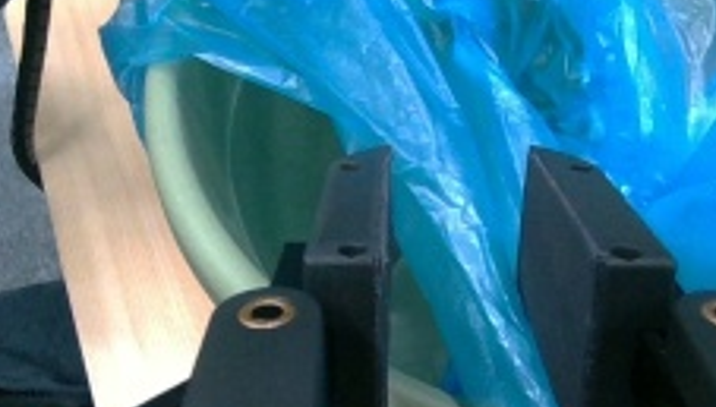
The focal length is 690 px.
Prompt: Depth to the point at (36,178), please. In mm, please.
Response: ~437 mm

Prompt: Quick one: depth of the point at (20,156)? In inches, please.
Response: ~17.1 in

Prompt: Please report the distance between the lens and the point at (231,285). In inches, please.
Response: ~4.3 in

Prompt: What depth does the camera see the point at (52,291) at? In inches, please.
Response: ~16.9 in

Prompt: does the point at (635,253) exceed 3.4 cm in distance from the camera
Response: Yes

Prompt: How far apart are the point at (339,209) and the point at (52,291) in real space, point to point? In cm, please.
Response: ~39.4 cm

